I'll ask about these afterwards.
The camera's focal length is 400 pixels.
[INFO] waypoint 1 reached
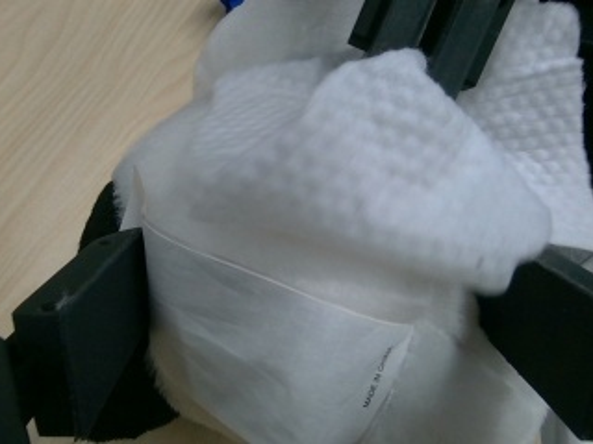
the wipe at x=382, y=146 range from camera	77 millimetres
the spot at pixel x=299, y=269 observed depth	85 millimetres
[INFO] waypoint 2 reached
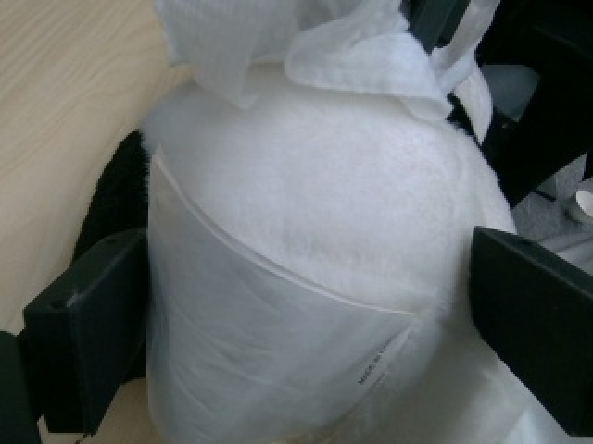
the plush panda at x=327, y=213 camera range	81 millimetres
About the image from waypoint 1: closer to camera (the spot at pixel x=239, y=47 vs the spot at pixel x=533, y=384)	the spot at pixel x=533, y=384
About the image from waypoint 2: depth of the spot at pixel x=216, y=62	80 millimetres
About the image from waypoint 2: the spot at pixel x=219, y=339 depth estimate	80 millimetres
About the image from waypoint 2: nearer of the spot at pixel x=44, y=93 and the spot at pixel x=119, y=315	the spot at pixel x=119, y=315
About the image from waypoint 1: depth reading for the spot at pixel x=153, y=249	83 millimetres
